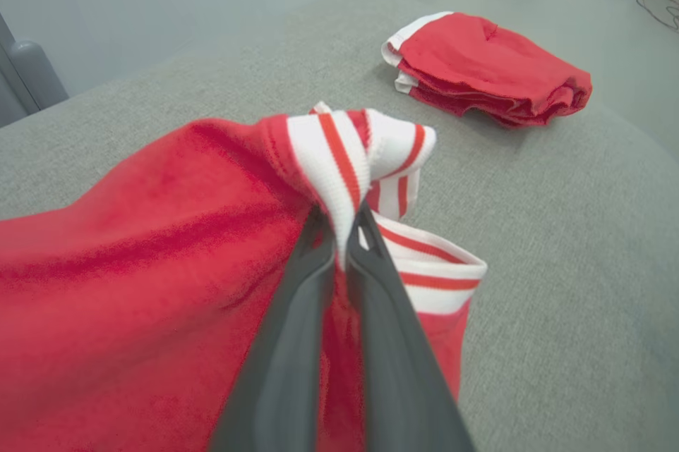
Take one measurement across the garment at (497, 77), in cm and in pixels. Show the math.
Actual size ~ 16.9 cm
Endpoints: (392, 36), (578, 110)
Apparent size = sqrt((578 - 392)**2 + (110 - 36)**2) = 200 px
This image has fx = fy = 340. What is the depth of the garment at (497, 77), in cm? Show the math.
Depth = focal length * actual size / apparent size = 340 * 16.9 / 200 = 28.7 cm
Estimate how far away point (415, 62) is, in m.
0.288
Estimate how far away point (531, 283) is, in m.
0.216
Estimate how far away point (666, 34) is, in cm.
151.8
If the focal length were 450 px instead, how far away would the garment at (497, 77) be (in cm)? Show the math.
Depth = focal length * actual size / apparent size = 450 * 16.9 / 200 = 38.0 cm
